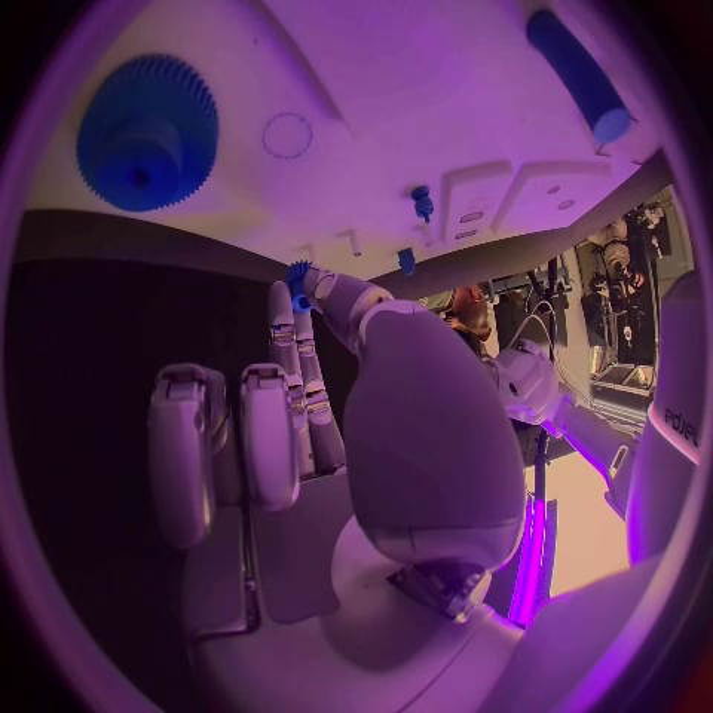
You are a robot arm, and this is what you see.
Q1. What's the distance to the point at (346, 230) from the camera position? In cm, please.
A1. Estimated at 16.7 centimetres.

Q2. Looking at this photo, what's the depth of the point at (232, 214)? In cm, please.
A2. Maybe 10.4 centimetres.

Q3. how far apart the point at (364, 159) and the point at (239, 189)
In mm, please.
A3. roughly 73 millimetres

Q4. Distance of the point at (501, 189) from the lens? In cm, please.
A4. 11.3 centimetres.

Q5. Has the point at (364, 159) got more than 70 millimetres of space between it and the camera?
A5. yes

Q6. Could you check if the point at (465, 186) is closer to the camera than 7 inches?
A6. yes

